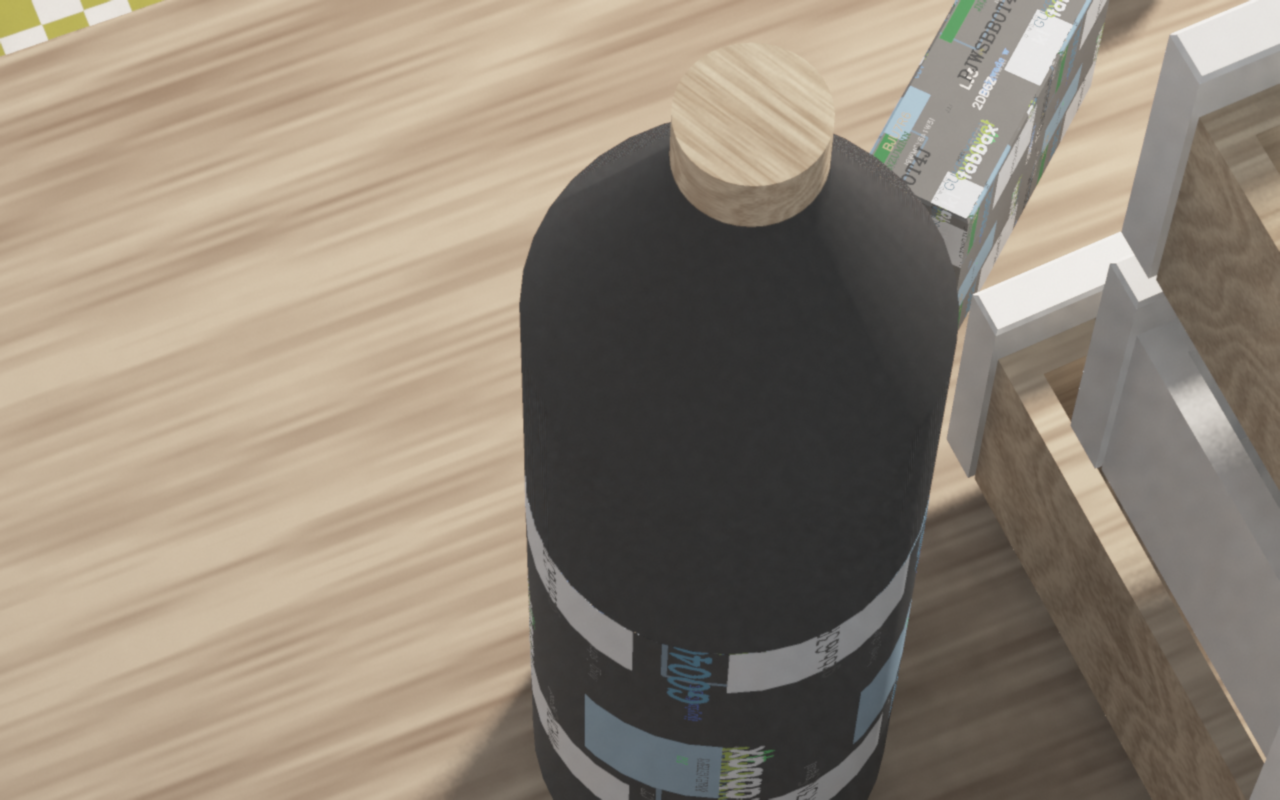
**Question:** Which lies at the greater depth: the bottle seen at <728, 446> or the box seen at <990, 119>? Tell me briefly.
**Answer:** The box is the farther one.

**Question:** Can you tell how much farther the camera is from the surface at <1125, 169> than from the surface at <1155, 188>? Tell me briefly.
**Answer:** Roughly 27 centimetres.

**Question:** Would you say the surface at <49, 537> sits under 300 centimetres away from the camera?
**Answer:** Yes

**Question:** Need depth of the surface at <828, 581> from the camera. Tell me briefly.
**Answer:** It's roughly 88 centimetres from the lens.

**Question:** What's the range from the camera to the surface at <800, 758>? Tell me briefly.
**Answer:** The camera is 97 centimetres from the surface at <800, 758>.

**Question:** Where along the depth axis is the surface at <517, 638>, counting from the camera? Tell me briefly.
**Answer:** Maybe 107 centimetres.

